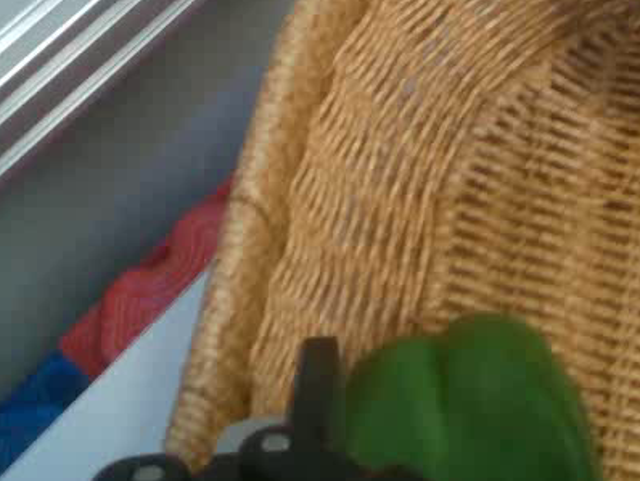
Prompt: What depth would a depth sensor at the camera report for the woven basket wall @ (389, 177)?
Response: 0.289 metres

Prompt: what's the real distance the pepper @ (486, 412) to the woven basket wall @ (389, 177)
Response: 0.091 metres

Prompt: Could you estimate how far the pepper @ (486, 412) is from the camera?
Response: 0.221 metres

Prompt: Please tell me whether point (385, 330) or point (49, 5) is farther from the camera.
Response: point (49, 5)

